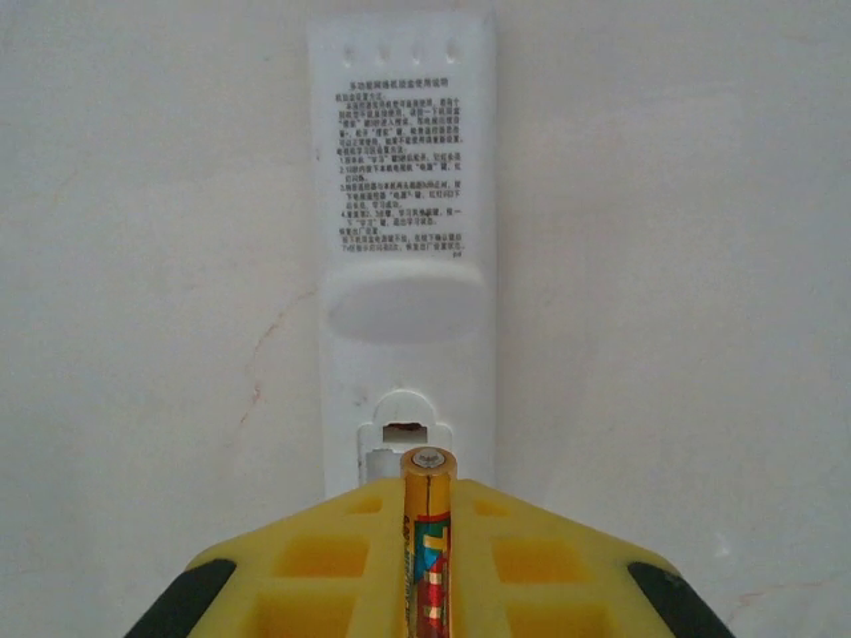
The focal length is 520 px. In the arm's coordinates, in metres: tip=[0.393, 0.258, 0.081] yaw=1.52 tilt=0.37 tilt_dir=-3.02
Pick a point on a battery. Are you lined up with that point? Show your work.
Battery: pixel (430, 468)
Spot straight below the gripper: (430, 505)
Error right in the picture: about 0.001 m
Error up in the picture: about 0.009 m
Picture right, in the arm's axes = (cos(yaw), sin(yaw)) = (cos(1.52), sin(1.52)) = (0.051, 0.999)
Picture up, in the arm's axes = (-sin(yaw), cos(yaw)) = (-0.999, 0.051)
Move = error right * picture right + error up * picture up = 0.001 * (0.051, 0.999) + 0.009 * (-0.999, 0.051) = (-0.009, 0.001) m
Goal = tip + move = (0.393, 0.258) + (-0.009, 0.001) = (0.384, 0.259) m
Length of the move = sqrt((-0.009)^2 + 0.001^2) = 0.009 m
Lined up (within 0.02 m)? 0.009 < 0.02, so yes
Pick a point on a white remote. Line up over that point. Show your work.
White remote: pixel (403, 99)
Spot straight below the gripper: (430, 505)
Error right in the picture: about -0.009 m
Error up in the picture: about 0.085 m
Picture right, in the arm's axes = (cos(yaw), sin(yaw)) = (cos(1.52), sin(1.52)) = (0.051, 0.999)
Picture up, in the arm's axes = (-sin(yaw), cos(yaw)) = (-0.999, 0.051)
Move = error right * picture right + error up * picture up = -0.009 * (0.051, 0.999) + 0.085 * (-0.999, 0.051) = (-0.085, -0.005) m
Goal = tip + move = (0.393, 0.258) + (-0.085, -0.005) = (0.308, 0.253) m
Length of the move = sqrt((-0.085)^2 + (-0.005)^2) = 0.085 m
Lined up already (within 0.02 m)? 0.085 >= 0.02, so no
